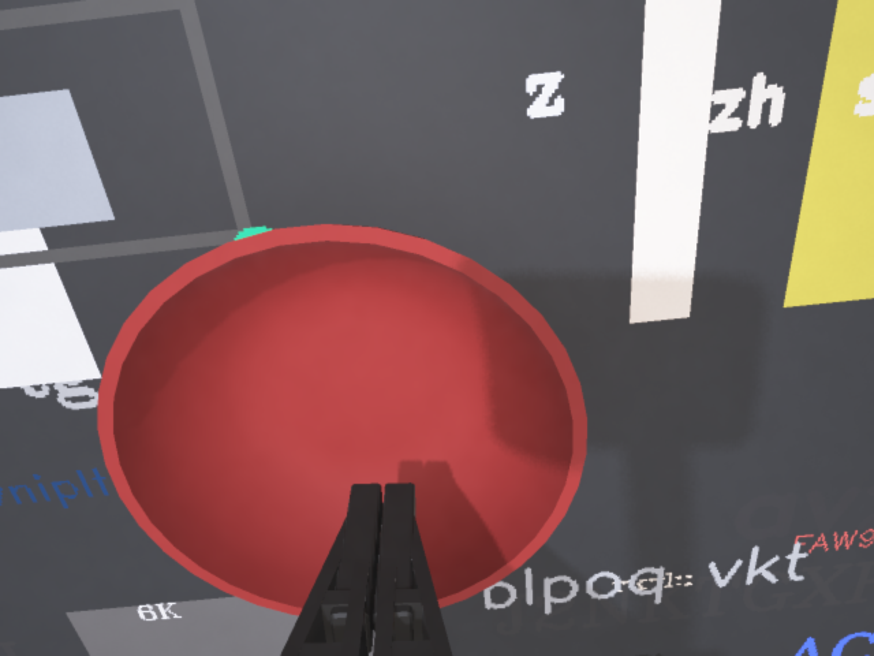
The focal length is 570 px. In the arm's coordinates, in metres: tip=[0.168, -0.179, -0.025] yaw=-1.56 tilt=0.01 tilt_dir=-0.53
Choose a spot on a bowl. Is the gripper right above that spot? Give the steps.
Bowl: pixel (336, 403)
Where the gripper would land: (390, 422)
Error right in the image ≈ -0.014 m
Error up in the image ≈ 0.006 m
Image right, in the arm's axes = (cos(yaw), sin(yaw)) = (cos(-1.56), sin(-1.56)) = (0.011, -1.000)
Image up, in the arm's axes = (-sin(yaw), cos(yaw)) = (1.000, 0.011)
Move = error right × image right + error up × image up = -0.014 × (0.011, -1.000) + 0.006 × (1.000, 0.011) = (0.006, 0.014) m
Goal = tip + move = (0.168, -0.179) + (0.006, 0.014) = (0.174, -0.165) m
Distance to move = √(0.006² + 0.014²) = 0.015 m
Lined up (within 0.02 m)? 0.015 < 0.02, so yes
